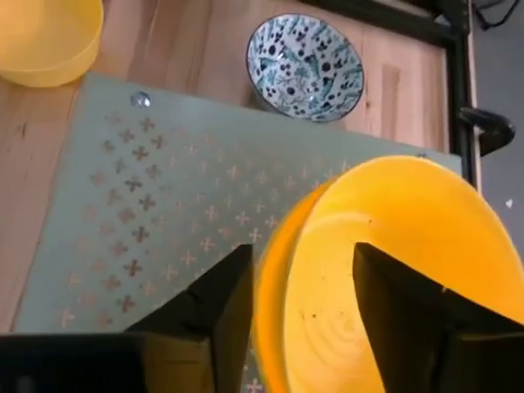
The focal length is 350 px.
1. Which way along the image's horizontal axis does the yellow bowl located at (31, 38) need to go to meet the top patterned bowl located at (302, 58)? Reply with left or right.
right
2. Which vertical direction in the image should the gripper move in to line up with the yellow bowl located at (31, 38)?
up
